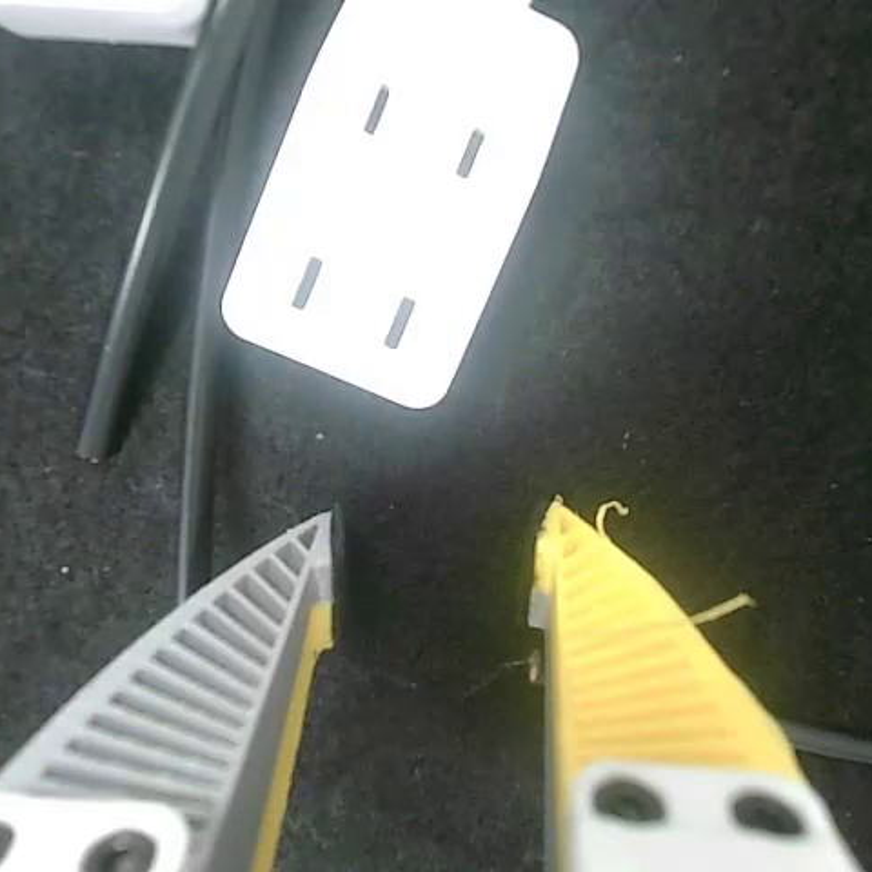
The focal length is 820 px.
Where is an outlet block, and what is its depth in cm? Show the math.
Position in the image: (402, 208)
Edge pixels: (287, 132), (518, 225)
Size in the image = sqrt((518 - 287)**2 + (225 - 132)**2) = 249 px
Actual size ~ 2.9 cm
Distance from the camera = focal length * actual size / size in the image = 820 * 2.9 / 249 = 9.6 cm
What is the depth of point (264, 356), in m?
0.122
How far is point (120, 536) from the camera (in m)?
0.126
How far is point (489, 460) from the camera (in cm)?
12.7
